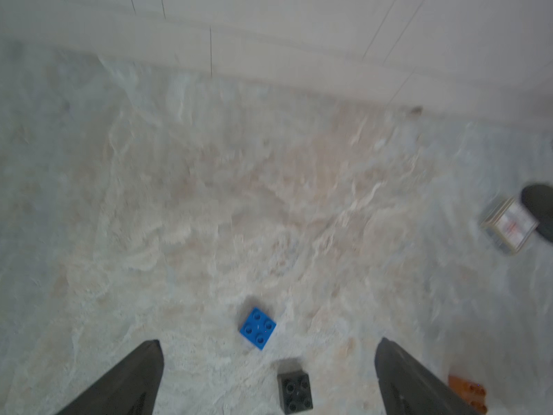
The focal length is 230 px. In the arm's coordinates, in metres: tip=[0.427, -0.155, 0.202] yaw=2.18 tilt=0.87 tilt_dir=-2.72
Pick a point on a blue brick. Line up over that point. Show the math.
Blue brick: at (257, 328)
Where the gripper would land: (233, 330)
Offset right in the picture ≈ 0.025 m
Offset up in the picture ≈ 0.002 m
Picture right, in the arm's axes = (cos(yaw), sin(yaw)) = (cos(2.18), sin(2.18)) = (-0.572, 0.820)
Picture up, in the arm's axes = (-sin(yaw), cos(yaw)) = (-0.820, -0.572)
Move = offset right · picture right + offset up · picture up = 0.025 · (-0.572, 0.820) + 0.002 · (-0.820, -0.572) = (-0.016, 0.019) m
Target = tip + move = (0.427, -0.155) + (-0.016, 0.019) = (0.411, -0.136) m
Distance to move = √((-0.016)² + 0.019²) = 0.025 m
Lined up already (within 0.02 m)? 0.025 ≥ 0.02, so no
